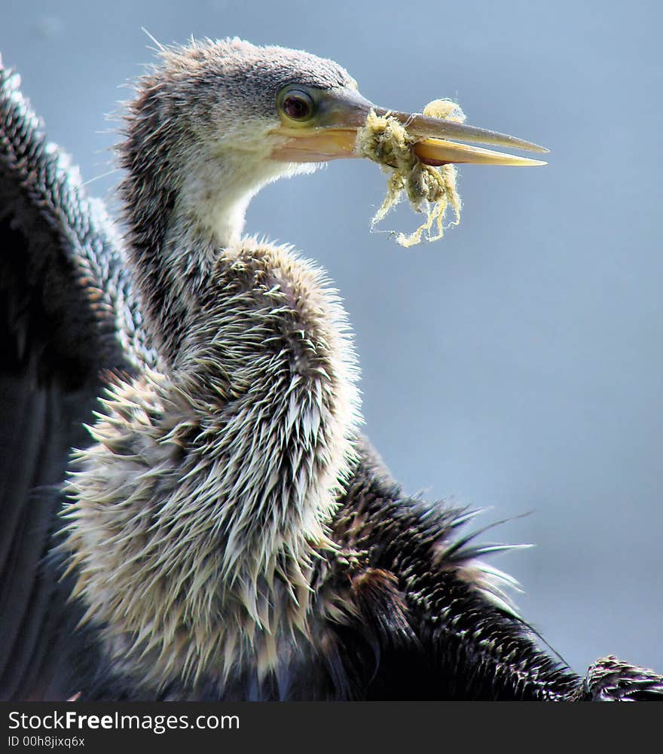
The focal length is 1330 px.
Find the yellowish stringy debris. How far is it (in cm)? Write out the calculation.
Location: (412, 172)
Opposite edges: (388, 113), (436, 239)
Apparent size = √((436 − 388)² + (239 − 113)²) = 135 px
Actual size ≈ 4.3 cm
Distance from the camera = focal length × actual size / apparent size = 1330 × 4.3 / 135 = 42.4 cm
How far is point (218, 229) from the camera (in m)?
0.434
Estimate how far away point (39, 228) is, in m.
0.505
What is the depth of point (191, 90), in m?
0.427
